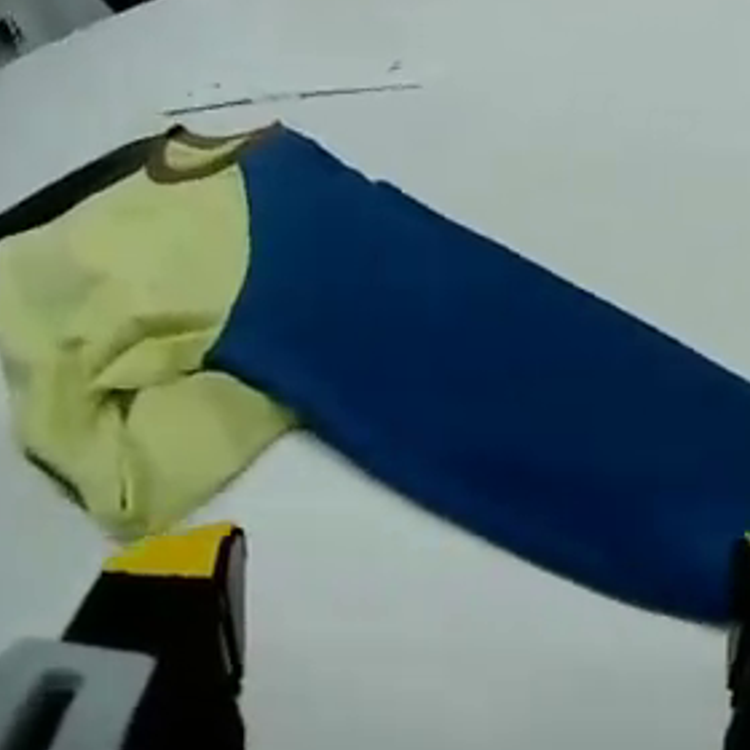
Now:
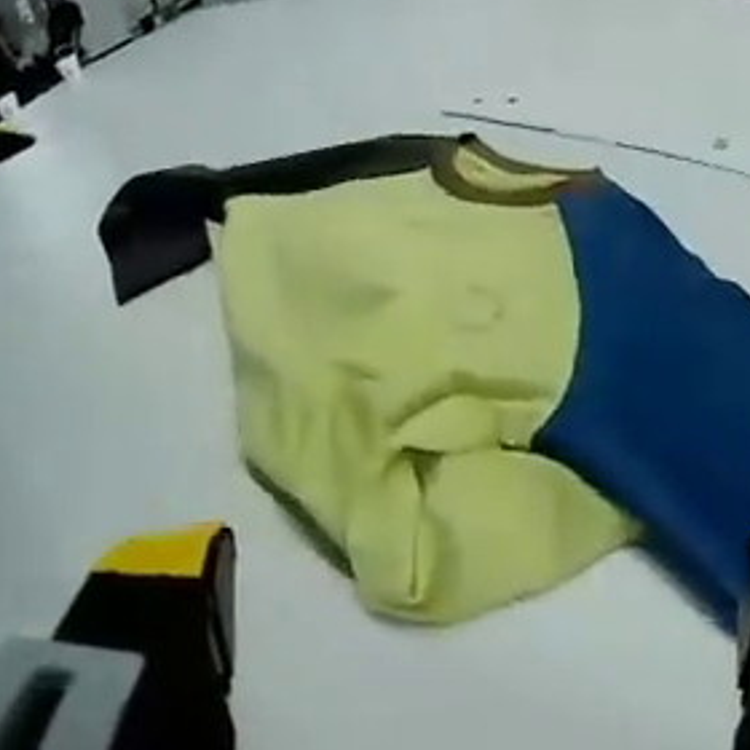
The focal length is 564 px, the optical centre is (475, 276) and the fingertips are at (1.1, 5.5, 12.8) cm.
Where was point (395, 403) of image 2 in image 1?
[96, 358]
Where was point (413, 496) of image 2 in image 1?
[115, 428]
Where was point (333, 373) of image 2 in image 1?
[59, 353]
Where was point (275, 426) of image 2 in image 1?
[32, 411]
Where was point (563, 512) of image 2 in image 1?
[233, 412]
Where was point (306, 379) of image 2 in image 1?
[44, 364]
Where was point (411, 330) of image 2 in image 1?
[115, 300]
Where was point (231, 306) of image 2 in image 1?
out of view
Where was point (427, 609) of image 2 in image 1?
[144, 519]
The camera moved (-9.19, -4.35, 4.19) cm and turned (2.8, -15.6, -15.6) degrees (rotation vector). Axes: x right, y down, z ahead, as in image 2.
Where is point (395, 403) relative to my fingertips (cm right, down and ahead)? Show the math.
Same point in image 1: (96, 358)
Lens distortion: too large to triangulate
Depth by eye ~ 23.2 cm
Right of the camera ~ -3.4 cm
Down from the camera ~ 5.4 cm
Offset = (right, down, depth) - fingertips = (-3.4, 5.4, 23.2) - (1.1, 5.5, 12.8) = (-4.5, -0.1, 10.4) cm
Between the fingers? no
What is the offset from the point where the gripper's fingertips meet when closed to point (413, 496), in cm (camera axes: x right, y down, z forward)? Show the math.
Same point in image 1: (115, 428)
Lens distortion: too large to triangulate
Depth by eye ~ 20.8 cm
Right of the camera ~ -2.4 cm
Down from the camera ~ 8.6 cm
Offset = (right, down, depth) - fingertips = (-2.4, 8.6, 20.8) - (1.1, 5.5, 12.8) = (-3.5, 3.1, 8.0) cm
Between the fingers? no
